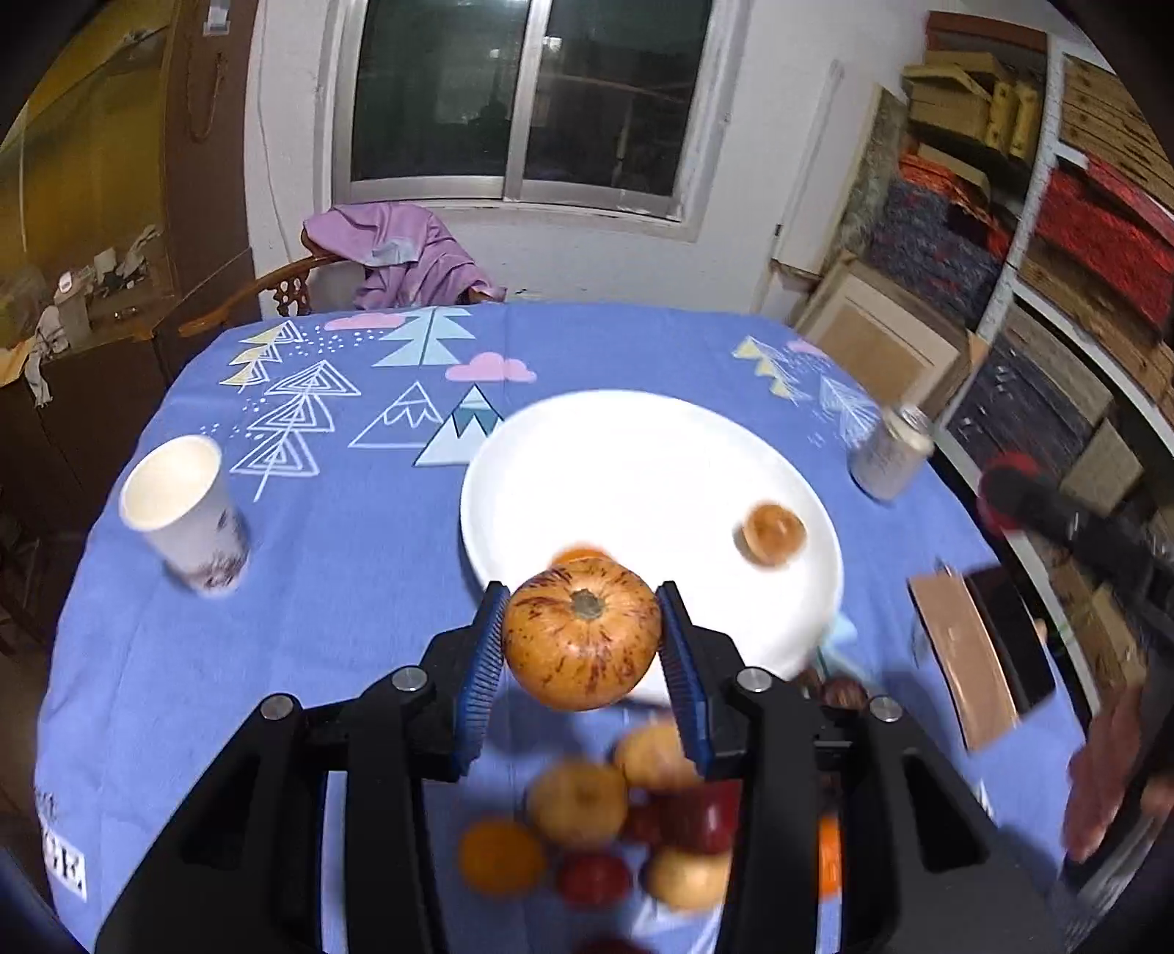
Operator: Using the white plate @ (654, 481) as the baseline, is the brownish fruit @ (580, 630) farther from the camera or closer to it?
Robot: Closer
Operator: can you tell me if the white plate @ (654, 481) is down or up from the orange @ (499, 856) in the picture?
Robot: Up
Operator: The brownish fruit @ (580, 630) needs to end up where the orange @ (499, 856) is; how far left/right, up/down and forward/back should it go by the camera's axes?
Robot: Left by 1.3 inches, down by 4.6 inches, forward by 1.5 inches
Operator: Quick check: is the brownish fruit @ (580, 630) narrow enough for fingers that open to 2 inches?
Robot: Yes
